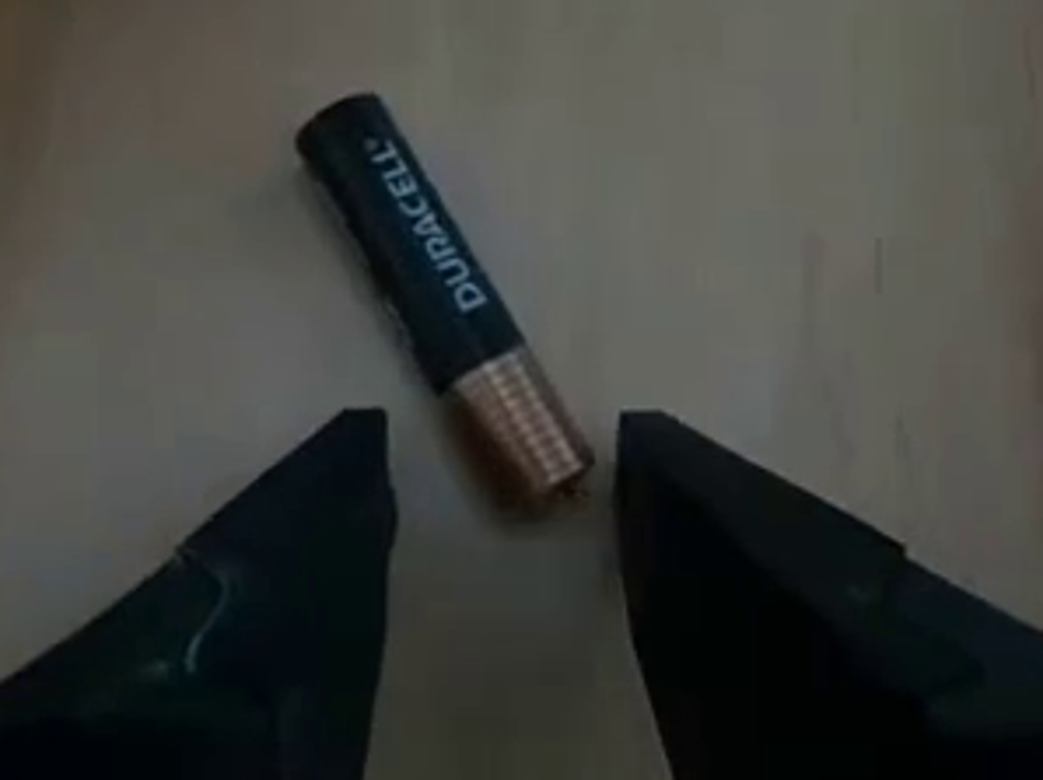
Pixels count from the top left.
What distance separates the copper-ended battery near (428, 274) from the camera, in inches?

Maybe 4.3in.

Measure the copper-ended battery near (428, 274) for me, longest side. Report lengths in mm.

43mm.

